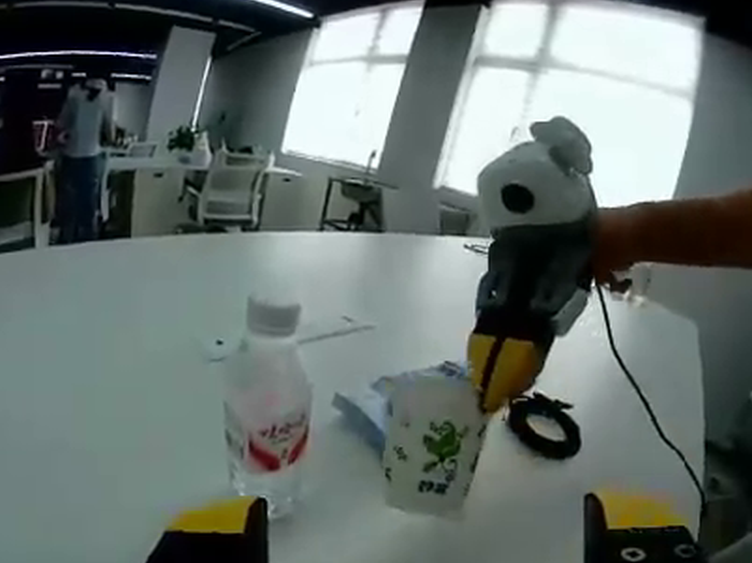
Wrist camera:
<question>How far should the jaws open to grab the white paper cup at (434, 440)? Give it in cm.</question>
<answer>around 5.8 cm</answer>
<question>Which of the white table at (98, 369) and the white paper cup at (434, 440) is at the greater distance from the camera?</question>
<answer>the white table</answer>
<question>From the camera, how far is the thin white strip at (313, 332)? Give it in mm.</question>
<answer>around 575 mm</answer>
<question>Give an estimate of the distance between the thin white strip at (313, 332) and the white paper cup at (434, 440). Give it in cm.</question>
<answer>around 39.2 cm</answer>
